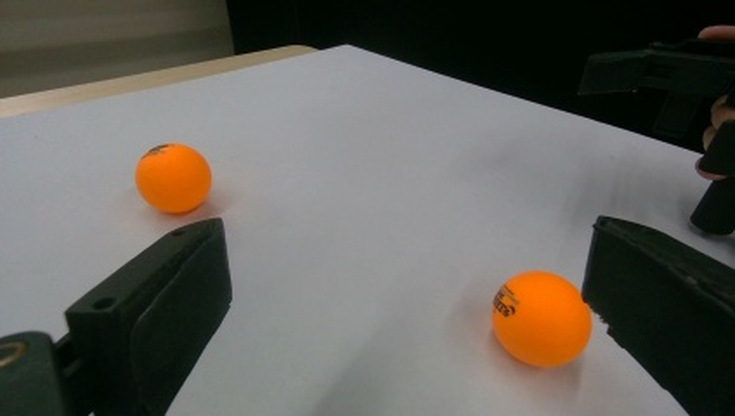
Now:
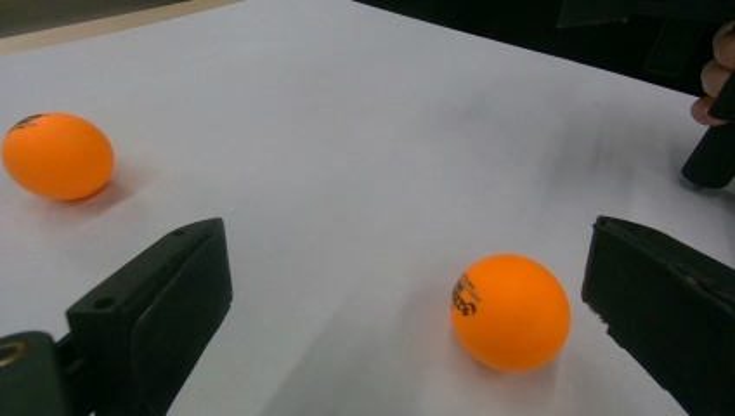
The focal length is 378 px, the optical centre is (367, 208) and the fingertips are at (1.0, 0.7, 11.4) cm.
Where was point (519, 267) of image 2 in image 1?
[549, 280]
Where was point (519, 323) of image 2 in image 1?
[550, 322]
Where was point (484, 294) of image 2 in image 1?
[521, 299]
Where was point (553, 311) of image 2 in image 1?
[578, 315]
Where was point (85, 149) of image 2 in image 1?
[193, 174]
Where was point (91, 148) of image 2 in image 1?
[197, 173]
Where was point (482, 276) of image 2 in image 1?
[520, 285]
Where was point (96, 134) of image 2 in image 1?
[203, 161]
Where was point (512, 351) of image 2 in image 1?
[544, 345]
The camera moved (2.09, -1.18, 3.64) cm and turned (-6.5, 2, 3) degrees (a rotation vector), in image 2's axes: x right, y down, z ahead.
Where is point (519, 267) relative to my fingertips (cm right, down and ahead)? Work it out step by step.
Match in image 1: (549, 280)
Lens distortion: small
Corrected for the turn = (549, 280) rotated by (6.5, -2, -3) degrees = (533, 227)
Disparity in y = 227 − 267 = -40 px
Pixels from centre = 227 − 208 = 19 px
Depth = (focal length × move down − pixels from centre × move ahead) / disparity = (378 × (-1.18) − 19 × 3.64) / (-40) = (-446.04 − 69.16) / (-40) = -515.2 / (-40) = 12.9 cm
Right of the camera = (x − centre x) × depth / focal length = (519 − 367) × 12.9 / 378 = 5.2 cm
Down from the camera = (y − centre y) × depth / focal length = (267 − 208) × 12.9 / 378 = 2.0 cm
Offset = (right, down, depth) − fingertips = (5.2, 2.0, 12.9) − (1.0, 0.7, 11.4) = (4.2, 1.3, 1.5) cm
Would the fingertips close on that exact spot? maybe
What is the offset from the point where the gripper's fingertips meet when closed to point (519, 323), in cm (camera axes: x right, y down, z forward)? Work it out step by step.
Match in image 1: (550, 322)
Lens distortion: small
Corrected for the turn = (550, 322) rotated by (6.5, -2, -3) degrees = (534, 266)
Disparity in y = 266 − 323 = -57 px
Pixels from centre = 266 − 208 = 58 px
Depth = (focal length × move down − pixels from centre × move ahead) / disparity = (378 × (-1.18) − 58 × 3.64) / (-57) = (-446.04 − 211.12) / (-57) = -657.16 / (-57) = 11.5 cm
Right of the camera = (x − centre x) × depth / focal length = (519 − 367) × 11.5 / 378 = 4.6 cm
Down from the camera = (y − centre y) × depth / focal length = (323 − 208) × 11.5 / 378 = 3.5 cm
Offset = (right, down, depth) − fingertips = (4.6, 3.5, 11.5) − (1.0, 0.7, 11.4) = (3.6, 2.8, 0.1) cm
Would the fingertips close on that exact spot? no
